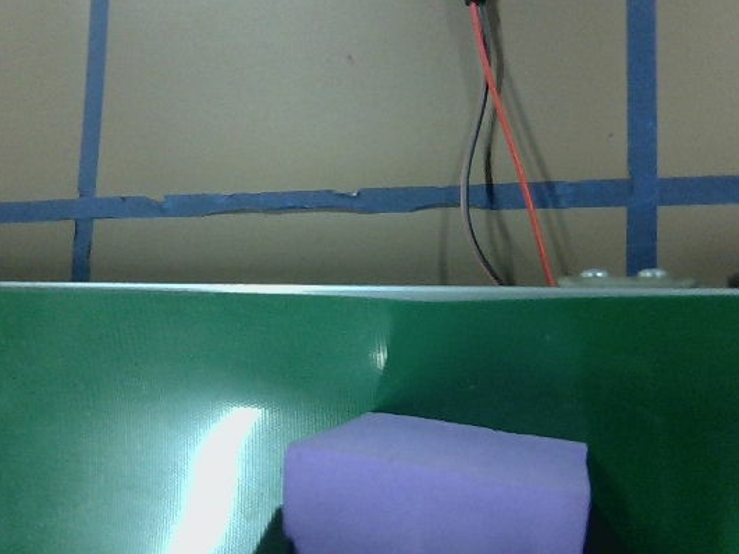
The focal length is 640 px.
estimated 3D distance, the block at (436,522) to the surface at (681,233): 147 millimeters
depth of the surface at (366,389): 176 millimeters
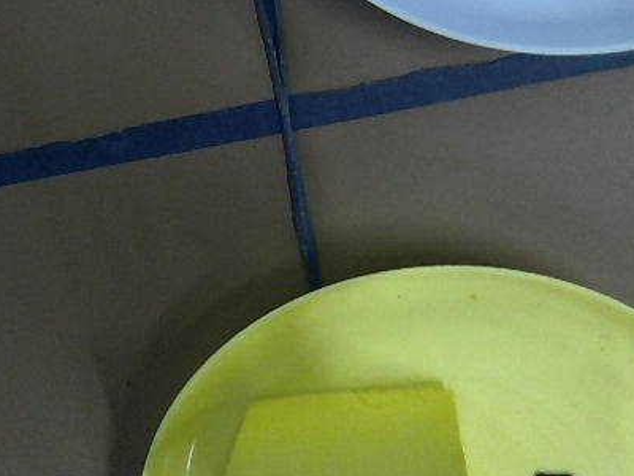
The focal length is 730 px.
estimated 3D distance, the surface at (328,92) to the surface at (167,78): 47 millimeters
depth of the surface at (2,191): 222 millimeters
